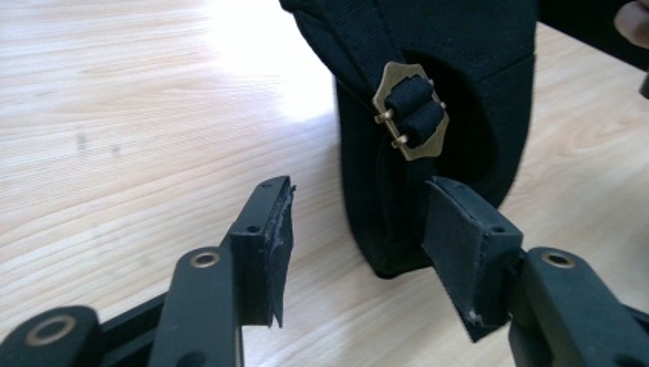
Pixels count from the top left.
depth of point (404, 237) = 150 millimetres
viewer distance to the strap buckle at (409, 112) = 126 millimetres
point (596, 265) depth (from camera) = 223 millimetres
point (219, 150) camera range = 252 millimetres
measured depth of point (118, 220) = 202 millimetres
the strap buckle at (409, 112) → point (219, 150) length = 169 millimetres
